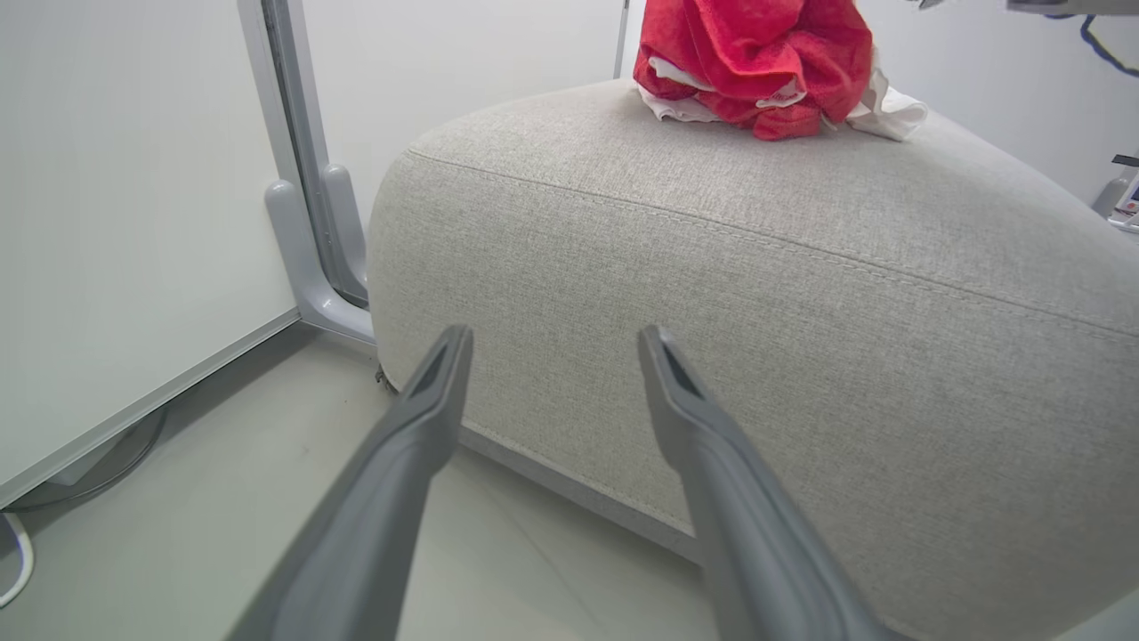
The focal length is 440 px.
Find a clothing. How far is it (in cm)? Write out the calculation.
Pixel: (756, 61)
Edges: (634, 70), (871, 70)
Apparent size = 871 - 634 = 237 px
True size ~ 15.1 cm
Depth = focal length * true size / apparent size = 440 * 15.1 / 237 = 28.0 cm
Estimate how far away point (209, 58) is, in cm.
39.9
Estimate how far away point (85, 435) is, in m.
0.387
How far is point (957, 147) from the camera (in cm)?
32.3
